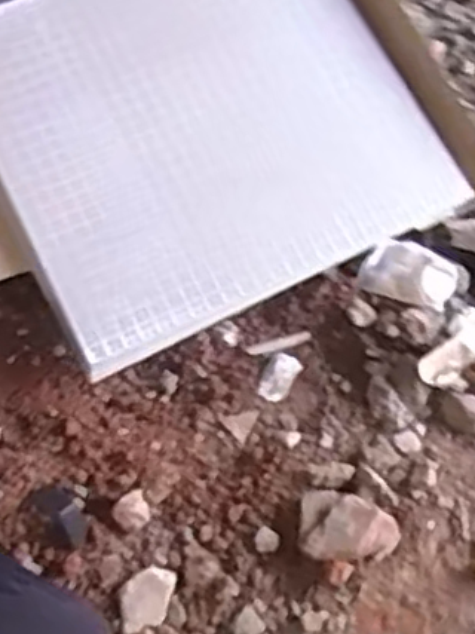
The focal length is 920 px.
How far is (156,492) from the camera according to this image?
1260 millimetres

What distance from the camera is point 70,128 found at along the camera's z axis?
136.4 centimetres

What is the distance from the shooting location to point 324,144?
1370 millimetres

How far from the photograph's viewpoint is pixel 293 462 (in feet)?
4.172

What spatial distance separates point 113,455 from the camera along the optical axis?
1270 mm

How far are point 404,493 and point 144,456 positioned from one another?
1.192 feet

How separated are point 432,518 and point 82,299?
0.565 meters

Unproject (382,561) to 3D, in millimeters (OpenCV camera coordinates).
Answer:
(194, 328, 1213)

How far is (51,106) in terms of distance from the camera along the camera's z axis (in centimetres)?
137.7

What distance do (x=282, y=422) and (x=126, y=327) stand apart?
0.257 meters

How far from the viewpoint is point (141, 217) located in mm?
1314

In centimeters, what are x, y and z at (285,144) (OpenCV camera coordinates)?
(7.2, -25.1, 137.4)

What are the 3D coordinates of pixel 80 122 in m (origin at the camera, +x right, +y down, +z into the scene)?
(-0.227, -0.281, 1.371)

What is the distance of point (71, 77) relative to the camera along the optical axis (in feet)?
4.579

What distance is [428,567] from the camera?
4.031 feet

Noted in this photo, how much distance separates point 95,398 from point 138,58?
0.516 m

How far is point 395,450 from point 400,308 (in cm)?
20.1
